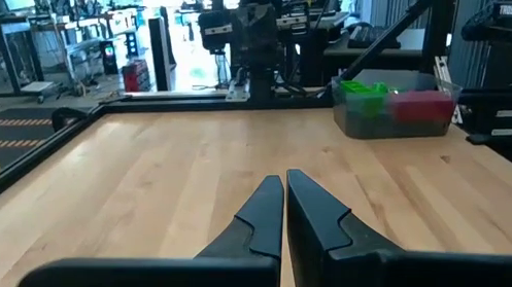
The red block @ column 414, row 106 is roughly 5.0 cm across.
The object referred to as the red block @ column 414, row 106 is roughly 11.1 cm long.
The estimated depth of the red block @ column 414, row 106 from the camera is 55.1 cm.
